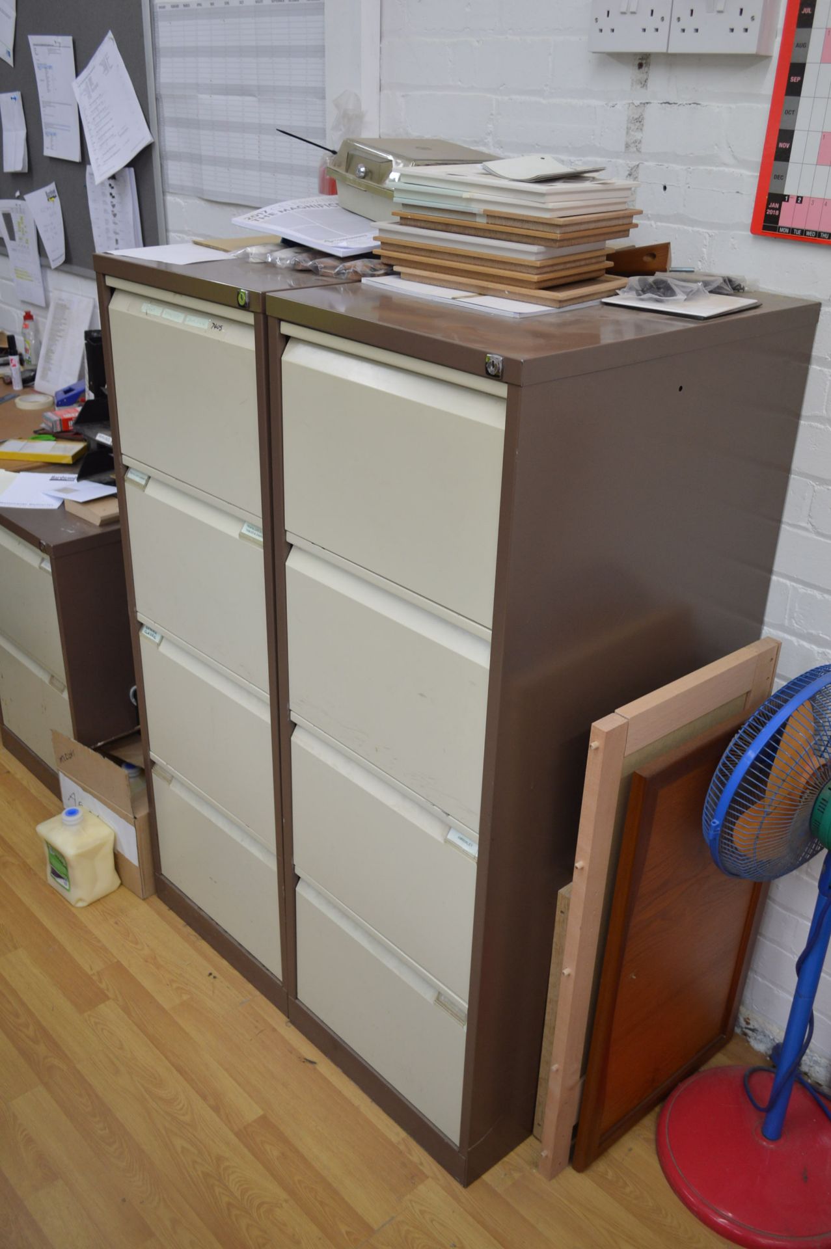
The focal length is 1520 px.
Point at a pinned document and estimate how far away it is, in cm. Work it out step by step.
Location: (110, 111)
Endpoints: (108, 31), (116, 172)
Apparent size = √((116 - 108)² + (172 - 31)²) = 141 px
Real size ≈ 31.6 cm
Distance from the camera = focal length × real size / apparent size = 1520 × 31.6 / 141 = 340.7 cm
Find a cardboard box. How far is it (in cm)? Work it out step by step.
Location: (109, 807)
Endpoints: (55, 730), (155, 890)
Apparent size = √((155 - 55)² + (890 - 730)²) = 189 px
Real size ≈ 36.1 cm
Distance from the camera = focal length × real size / apparent size = 1520 × 36.1 / 189 = 290.3 cm
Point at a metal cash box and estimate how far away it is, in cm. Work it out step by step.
Location: (384, 166)
Endpoints: (338, 184), (490, 153)
Apparent size = √((490 - 338)² + (184 - 153)²) = 155 px
Real size ≈ 24.4 cm
Distance from the camera = focal length × real size / apparent size = 1520 × 24.4 / 155 = 239.3 cm
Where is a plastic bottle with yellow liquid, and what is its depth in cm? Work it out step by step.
Location: (79, 856)
Endpoints: (65, 810), (94, 901)
Apparent size = √((94 - 65)² + (901 - 810)²) = 96 px
Real size ≈ 18.1 cm
Distance from the camera = focal length × real size / apparent size = 1520 × 18.1 / 96 = 286.6 cm
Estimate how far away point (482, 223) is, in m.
2.107
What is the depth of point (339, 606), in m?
2.195
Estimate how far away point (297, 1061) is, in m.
2.568
